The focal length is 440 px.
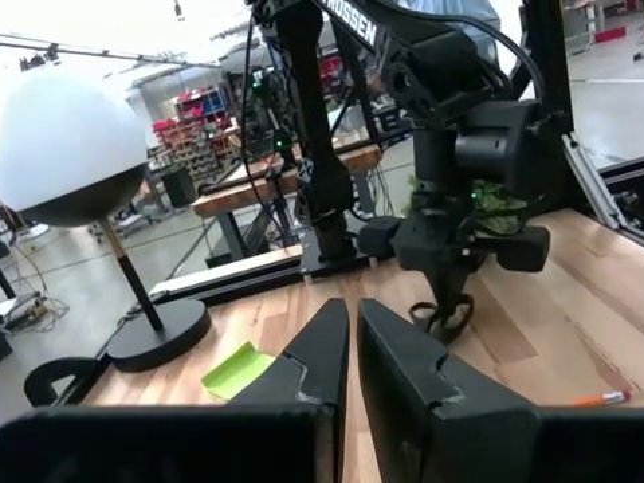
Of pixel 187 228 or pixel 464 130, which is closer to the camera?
pixel 464 130

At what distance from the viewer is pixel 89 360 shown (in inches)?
24.48

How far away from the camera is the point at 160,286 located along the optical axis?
87.7 centimetres

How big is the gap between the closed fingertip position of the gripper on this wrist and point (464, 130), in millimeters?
332

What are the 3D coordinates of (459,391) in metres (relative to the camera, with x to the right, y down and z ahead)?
(0.020, 0.022, 0.062)

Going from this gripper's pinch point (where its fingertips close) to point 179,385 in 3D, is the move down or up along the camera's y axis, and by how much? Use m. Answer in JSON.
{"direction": "down", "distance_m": 0.162}

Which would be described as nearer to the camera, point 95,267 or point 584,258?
point 584,258

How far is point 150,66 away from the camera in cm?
491.9

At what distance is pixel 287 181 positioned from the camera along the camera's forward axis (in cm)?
166.7

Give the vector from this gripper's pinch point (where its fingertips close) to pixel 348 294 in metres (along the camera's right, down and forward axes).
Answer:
(0.028, 0.057, 0.523)

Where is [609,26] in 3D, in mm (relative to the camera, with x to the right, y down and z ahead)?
(3574, -2675, 5379)

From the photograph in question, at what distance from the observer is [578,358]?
385 mm

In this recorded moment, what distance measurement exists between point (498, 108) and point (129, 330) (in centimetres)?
60.4

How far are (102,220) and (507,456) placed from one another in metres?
0.638

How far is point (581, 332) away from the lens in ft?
1.358

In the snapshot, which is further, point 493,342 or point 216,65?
point 216,65

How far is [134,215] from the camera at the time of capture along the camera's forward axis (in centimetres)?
571.1

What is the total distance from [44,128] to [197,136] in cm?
508.7

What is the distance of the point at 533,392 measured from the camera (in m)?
0.365

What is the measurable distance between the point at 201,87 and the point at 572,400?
539.2cm

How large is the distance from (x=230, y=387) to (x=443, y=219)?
0.306 metres

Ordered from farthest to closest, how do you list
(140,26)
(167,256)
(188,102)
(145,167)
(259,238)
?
(188,102) → (140,26) → (167,256) → (259,238) → (145,167)

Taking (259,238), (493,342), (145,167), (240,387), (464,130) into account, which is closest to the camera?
(464,130)

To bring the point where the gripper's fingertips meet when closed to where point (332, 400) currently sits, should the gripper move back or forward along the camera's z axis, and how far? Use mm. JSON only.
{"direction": "back", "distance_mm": 50}

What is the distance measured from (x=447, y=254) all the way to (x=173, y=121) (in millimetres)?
5344

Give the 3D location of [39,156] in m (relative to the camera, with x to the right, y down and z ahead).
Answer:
(-0.329, -0.099, 0.500)

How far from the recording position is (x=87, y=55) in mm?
4700
